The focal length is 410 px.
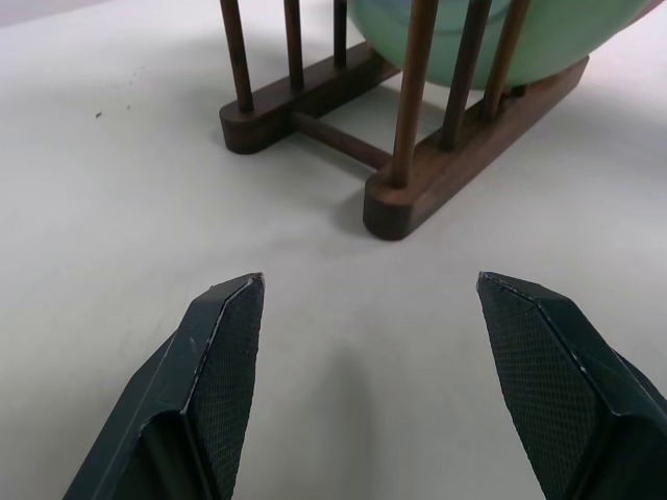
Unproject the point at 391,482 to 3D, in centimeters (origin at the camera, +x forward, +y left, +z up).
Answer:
(11.2, -1.5, -6.4)

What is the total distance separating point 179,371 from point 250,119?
0.570 feet

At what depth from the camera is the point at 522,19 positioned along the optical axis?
163mm

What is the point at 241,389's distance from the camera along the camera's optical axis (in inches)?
3.21

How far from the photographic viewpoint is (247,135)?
216 mm

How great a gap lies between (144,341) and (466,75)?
0.160 meters

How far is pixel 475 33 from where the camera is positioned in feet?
0.509

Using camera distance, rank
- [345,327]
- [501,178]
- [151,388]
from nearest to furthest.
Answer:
[151,388] < [345,327] < [501,178]

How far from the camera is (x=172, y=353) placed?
0.067 meters

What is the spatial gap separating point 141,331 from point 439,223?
13.3 cm

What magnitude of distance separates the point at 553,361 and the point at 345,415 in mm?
73

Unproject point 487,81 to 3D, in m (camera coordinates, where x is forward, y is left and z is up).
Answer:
(0.193, -0.072, 0.080)

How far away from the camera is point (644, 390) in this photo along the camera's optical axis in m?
0.060

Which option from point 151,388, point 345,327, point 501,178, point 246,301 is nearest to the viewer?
point 151,388

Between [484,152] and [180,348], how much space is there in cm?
18.0

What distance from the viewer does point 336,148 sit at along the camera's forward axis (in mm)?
210

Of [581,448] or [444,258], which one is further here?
[444,258]

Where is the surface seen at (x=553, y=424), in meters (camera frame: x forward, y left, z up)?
(0.070, -0.037, -0.030)

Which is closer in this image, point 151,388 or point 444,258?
point 151,388

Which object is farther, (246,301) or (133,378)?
(246,301)

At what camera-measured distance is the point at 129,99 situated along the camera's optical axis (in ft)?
0.862

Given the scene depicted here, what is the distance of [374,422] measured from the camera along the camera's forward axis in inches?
4.89

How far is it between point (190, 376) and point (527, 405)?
6.2 cm
